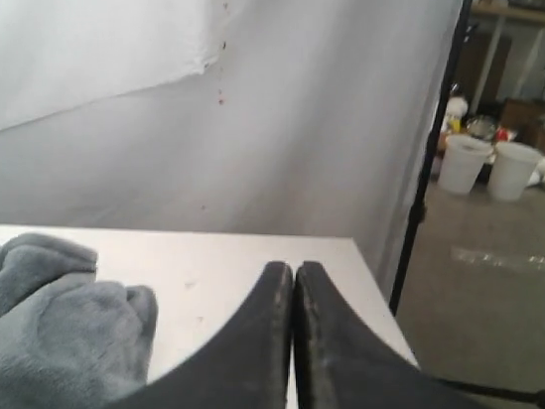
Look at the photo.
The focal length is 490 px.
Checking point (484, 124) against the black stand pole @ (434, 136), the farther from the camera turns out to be point (484, 124).
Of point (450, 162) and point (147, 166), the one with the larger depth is point (450, 162).
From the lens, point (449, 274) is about 2.29 m away.
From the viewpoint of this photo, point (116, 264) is 0.69 m away.
